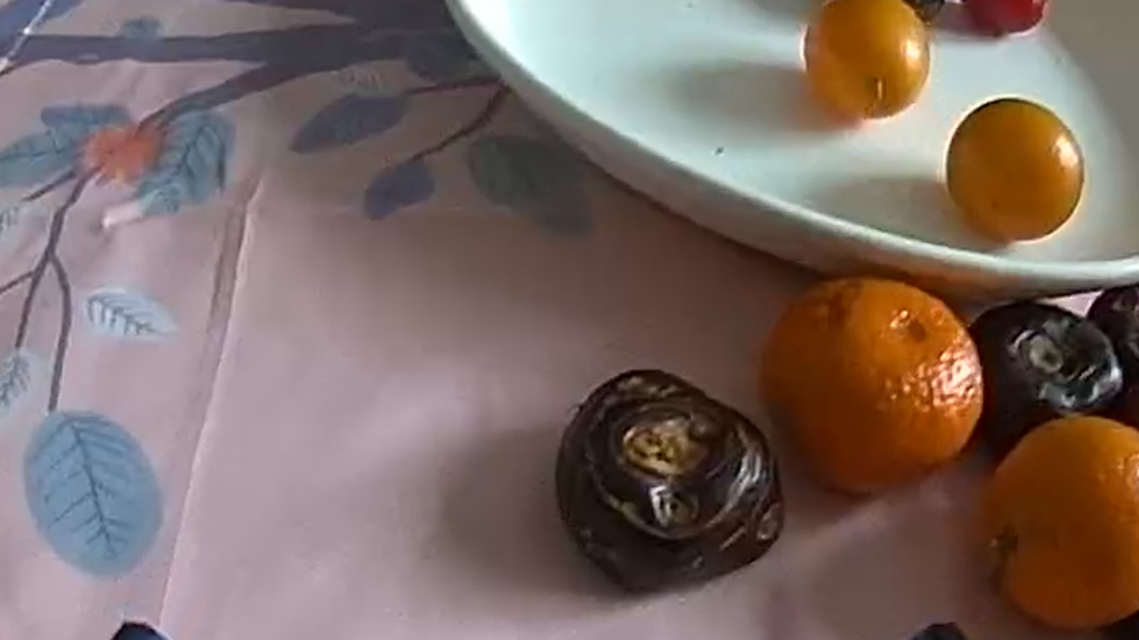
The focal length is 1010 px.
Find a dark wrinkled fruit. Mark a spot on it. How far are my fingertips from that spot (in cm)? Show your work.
Where the fingertips would meet: at (532, 620), depth ≈ 13.1 cm
Dark wrinkled fruit: at (665, 481), depth ≈ 17.6 cm
Ahead = object depth - fingertip depth = 17.6 - 13.1 = 4.5 cm
Right of the fingertips ≈ 2.3 cm
Down from the fingertips ≈ -1.3 cm
Straight-line distance = sqrt(ahead^2 + right^2 + down^2) = sqrt(4.5^2 + 2.3^2 + (-1.3)^2) = 5.2 cm
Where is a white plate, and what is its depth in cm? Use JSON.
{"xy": [647, 38], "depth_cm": 28.8}
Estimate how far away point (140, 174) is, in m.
0.249
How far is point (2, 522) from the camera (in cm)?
18.0
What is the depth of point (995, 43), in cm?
30.7
